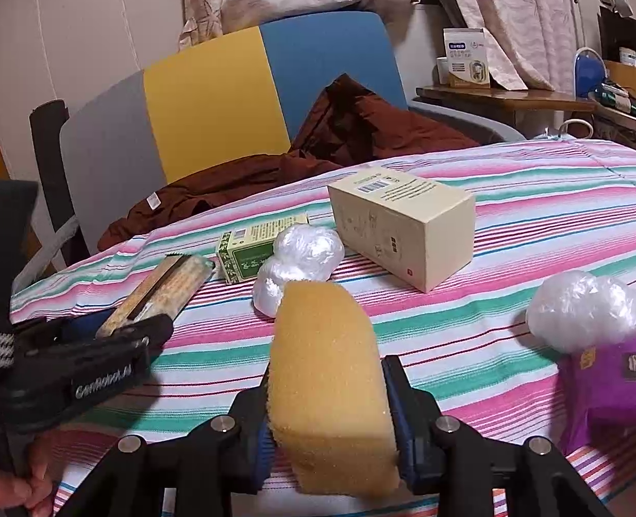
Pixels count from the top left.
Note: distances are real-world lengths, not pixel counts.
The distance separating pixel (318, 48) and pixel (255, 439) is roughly 0.96 meters.
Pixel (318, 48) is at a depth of 0.77 meters.
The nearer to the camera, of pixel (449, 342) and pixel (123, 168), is pixel (449, 342).
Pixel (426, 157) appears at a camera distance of 0.38 meters.
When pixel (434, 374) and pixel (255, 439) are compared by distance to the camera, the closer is pixel (255, 439).
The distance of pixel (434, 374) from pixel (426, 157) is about 0.32 meters.
